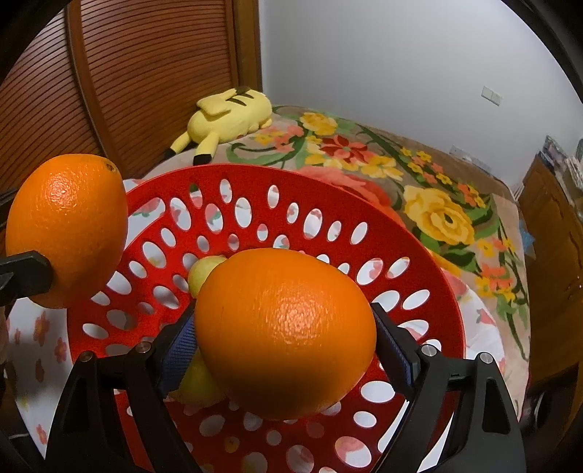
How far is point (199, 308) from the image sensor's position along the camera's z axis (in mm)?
85

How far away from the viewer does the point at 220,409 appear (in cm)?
12.3

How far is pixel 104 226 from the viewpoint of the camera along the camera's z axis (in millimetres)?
73

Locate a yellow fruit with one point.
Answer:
(204, 269)

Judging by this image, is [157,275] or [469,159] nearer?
[157,275]

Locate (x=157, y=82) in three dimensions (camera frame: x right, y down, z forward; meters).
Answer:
(-0.472, -0.588, 0.570)

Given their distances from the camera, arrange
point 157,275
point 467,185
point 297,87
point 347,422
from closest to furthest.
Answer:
point 347,422, point 157,275, point 467,185, point 297,87

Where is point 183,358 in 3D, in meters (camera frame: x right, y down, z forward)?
(-0.043, 0.050, 0.078)

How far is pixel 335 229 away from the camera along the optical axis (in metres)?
0.189

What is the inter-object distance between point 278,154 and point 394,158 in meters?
0.502

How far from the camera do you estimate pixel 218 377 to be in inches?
2.88

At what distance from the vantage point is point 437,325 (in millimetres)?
98

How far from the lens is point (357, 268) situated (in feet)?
0.549

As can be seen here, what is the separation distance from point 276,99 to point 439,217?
6.240 ft

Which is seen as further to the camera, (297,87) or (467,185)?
(297,87)

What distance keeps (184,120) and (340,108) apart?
1.417 m

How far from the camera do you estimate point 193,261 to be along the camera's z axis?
0.638ft

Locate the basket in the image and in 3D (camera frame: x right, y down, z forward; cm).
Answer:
(255, 182), at (-2.6, -5.0, 18.6)

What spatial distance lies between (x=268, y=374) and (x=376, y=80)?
1.930m
